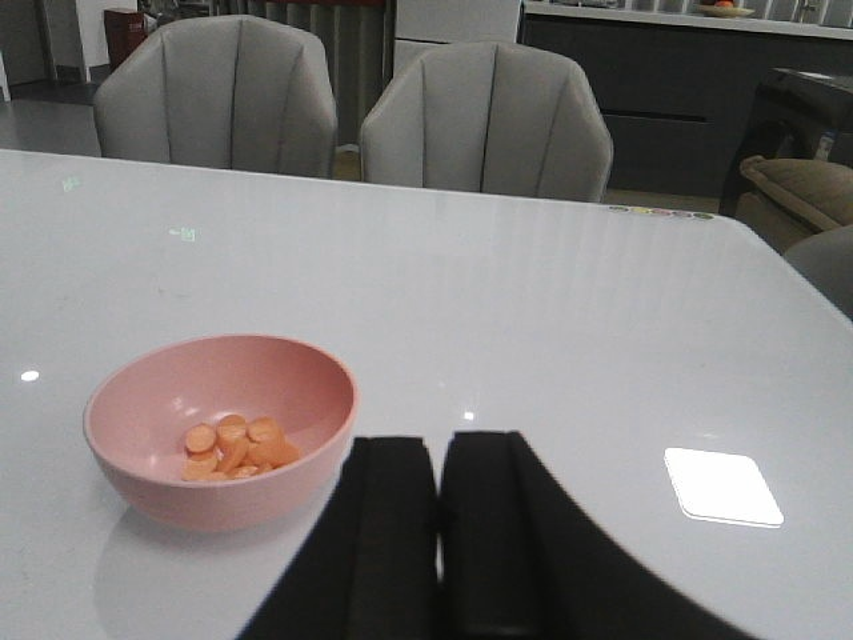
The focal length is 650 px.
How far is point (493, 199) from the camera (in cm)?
89.5
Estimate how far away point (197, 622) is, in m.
0.29
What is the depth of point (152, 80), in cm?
132.8
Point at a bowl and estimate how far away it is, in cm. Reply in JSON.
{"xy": [196, 380], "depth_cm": 38.5}
